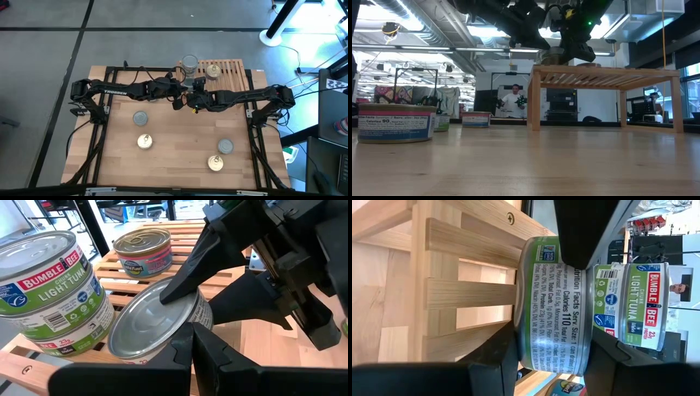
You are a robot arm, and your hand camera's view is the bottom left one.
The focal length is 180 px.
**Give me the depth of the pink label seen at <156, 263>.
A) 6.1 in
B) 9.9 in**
B

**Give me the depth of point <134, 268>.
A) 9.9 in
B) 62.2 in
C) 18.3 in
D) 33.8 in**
A

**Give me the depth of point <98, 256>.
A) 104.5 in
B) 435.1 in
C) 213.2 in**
A

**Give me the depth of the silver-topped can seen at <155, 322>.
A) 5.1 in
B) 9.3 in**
A

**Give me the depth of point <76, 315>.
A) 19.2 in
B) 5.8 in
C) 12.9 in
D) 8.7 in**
B

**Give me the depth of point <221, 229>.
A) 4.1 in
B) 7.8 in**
A

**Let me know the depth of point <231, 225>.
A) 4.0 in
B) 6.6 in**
A

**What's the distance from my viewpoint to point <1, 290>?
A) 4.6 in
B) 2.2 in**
A

